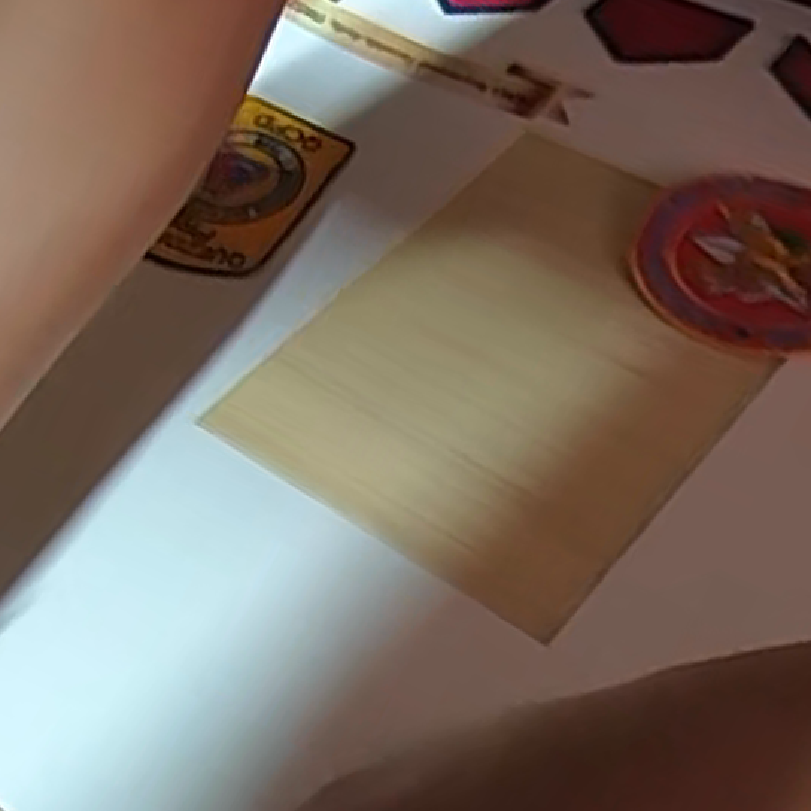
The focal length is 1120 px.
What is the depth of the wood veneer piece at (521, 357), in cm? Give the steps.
Edges: (658, 188), (370, 534)
Physical size ~ 15.6 cm
Size in pixels = sqrt((658 - 370)**2 + (534 - 188)**2) = 450 px
Distance = focal length * physical size / size in pixels = 1120 * 15.6 / 450 = 38.8 cm
